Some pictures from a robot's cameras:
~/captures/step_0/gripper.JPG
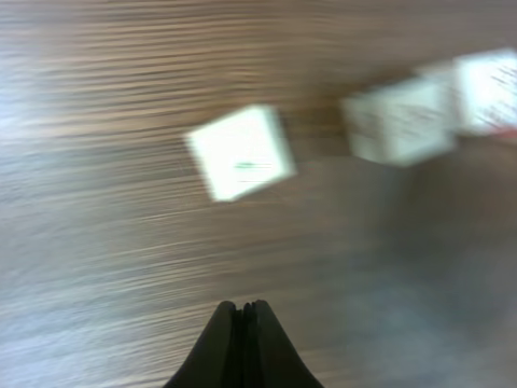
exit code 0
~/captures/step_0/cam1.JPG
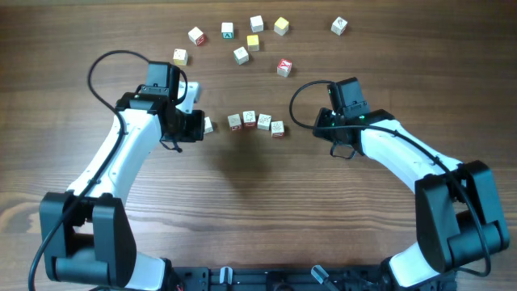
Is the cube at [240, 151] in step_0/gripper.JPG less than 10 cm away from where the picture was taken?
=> Nope
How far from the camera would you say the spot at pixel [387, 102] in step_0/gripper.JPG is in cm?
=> 14.4 cm
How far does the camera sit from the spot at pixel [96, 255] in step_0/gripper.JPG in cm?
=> 15.9 cm
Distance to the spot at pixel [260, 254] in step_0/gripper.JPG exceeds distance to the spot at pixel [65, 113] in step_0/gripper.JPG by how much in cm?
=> 3.3 cm
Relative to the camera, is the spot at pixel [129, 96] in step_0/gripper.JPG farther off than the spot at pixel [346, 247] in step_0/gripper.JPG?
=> Nope
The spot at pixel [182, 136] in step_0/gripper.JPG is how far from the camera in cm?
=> 15.7 cm
